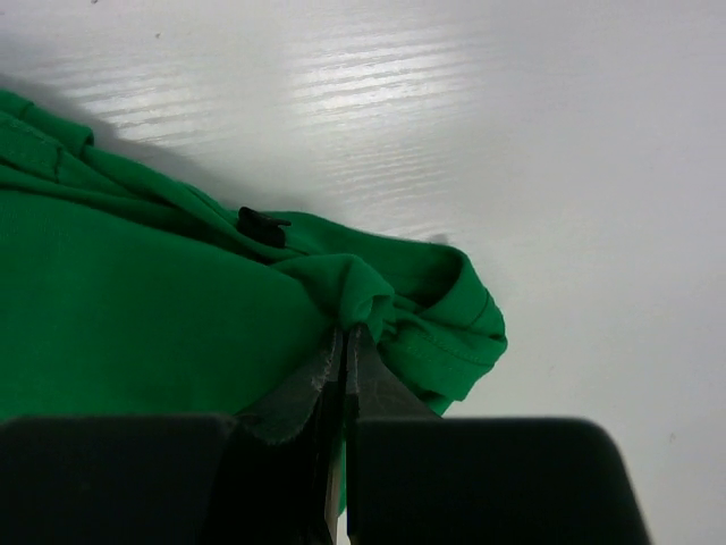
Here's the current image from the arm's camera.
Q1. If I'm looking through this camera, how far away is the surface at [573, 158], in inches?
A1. 7.7

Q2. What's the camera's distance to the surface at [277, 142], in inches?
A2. 6.5

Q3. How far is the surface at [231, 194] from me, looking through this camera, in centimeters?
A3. 16.9

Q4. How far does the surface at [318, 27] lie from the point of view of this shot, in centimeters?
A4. 15.6

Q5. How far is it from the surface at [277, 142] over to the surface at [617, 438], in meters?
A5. 0.259

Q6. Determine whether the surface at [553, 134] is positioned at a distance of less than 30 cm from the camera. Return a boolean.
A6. True

